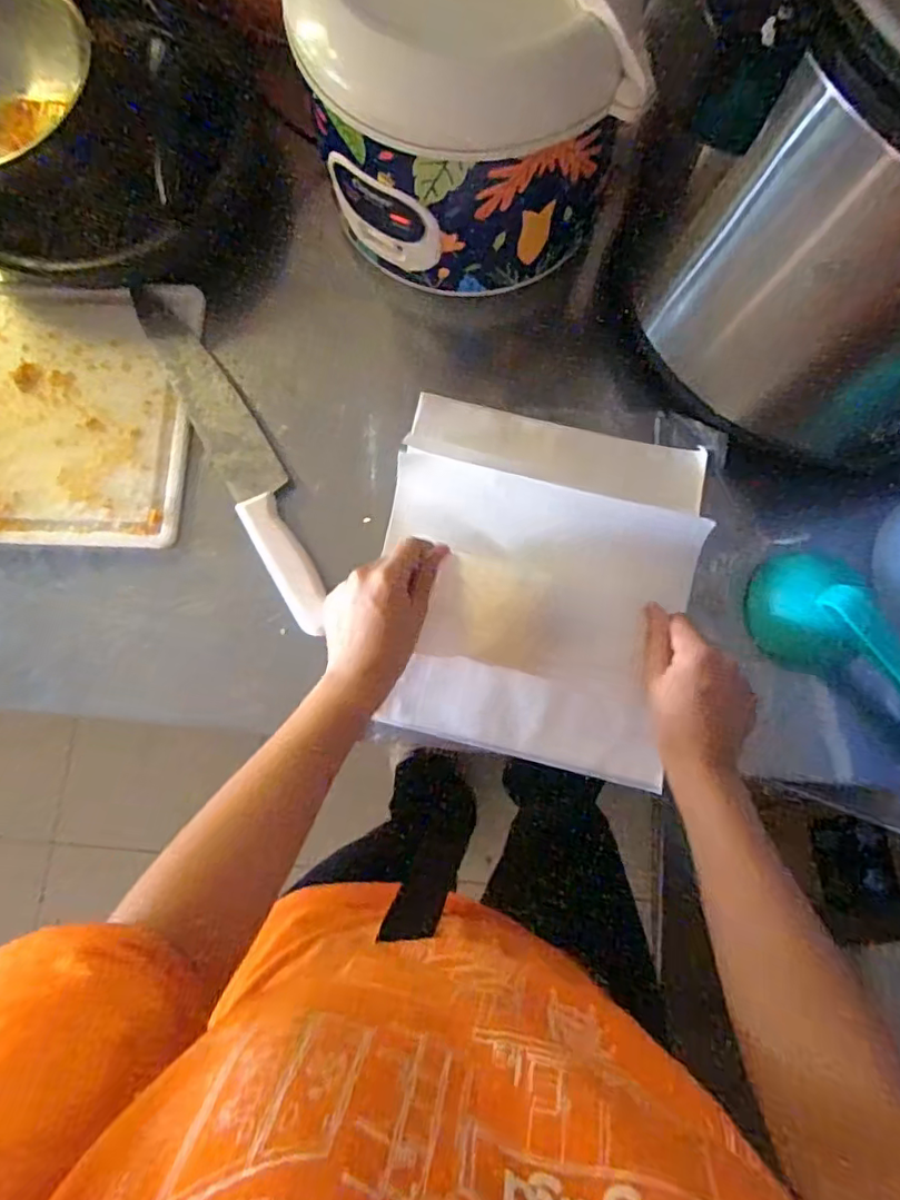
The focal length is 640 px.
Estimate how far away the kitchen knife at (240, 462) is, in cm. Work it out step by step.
Opposite edges: (144, 286), (324, 631)
Real size across the view: about 33.8 cm
Apparent size = sqrt((324 - 144)^2 + (631 - 286)^2) = 389 px
Distance from the camera = focal length * real size / apparent size = 640 * 33.8 / 389 = 55.6 cm
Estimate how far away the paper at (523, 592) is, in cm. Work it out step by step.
Opposite edges: (571, 427), (508, 758)
Real size across the view: about 26.9 cm
Apparent size = sqrt((571 - 508)^2 + (758 - 427)^2) = 337 px
Distance from the camera = focal length * real size / apparent size = 640 * 26.9 / 337 = 51.1 cm
